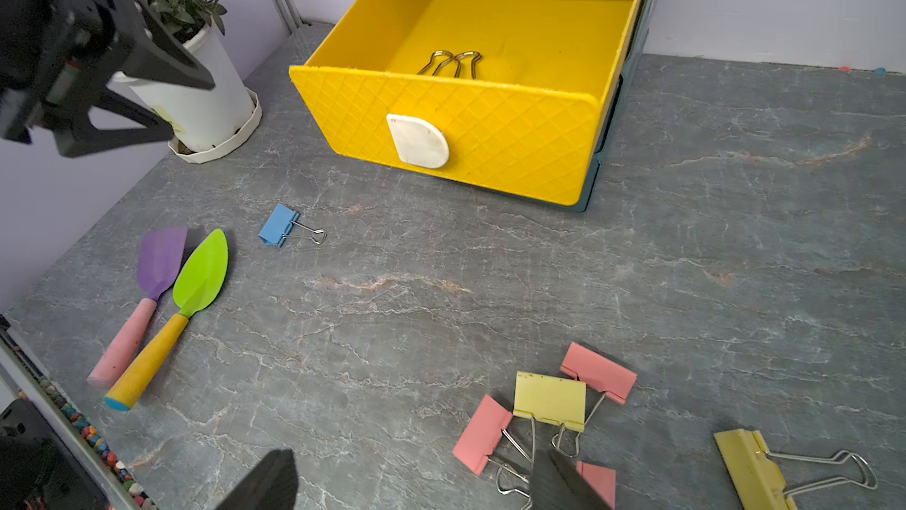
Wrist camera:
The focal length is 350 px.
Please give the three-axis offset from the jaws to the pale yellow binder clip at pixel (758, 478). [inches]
right by 8.8 in / down by 4.9 in / forward by 3.4 in

